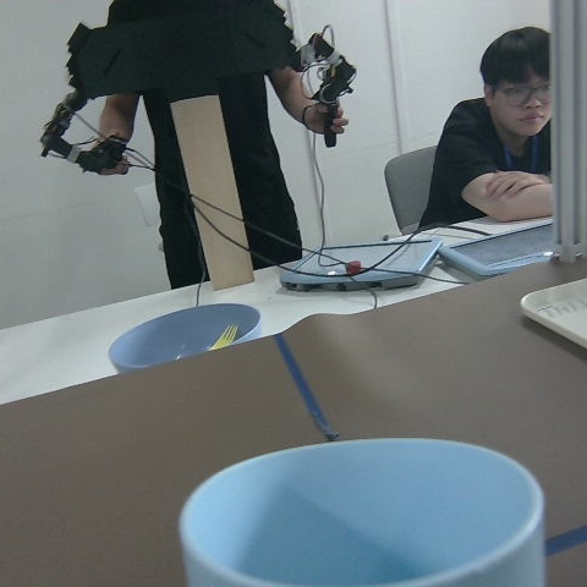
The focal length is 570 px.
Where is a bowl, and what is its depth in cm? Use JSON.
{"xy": [186, 333], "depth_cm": 81.2}
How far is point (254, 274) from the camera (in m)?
1.289
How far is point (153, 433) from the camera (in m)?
0.495
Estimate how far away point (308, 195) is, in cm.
254.7
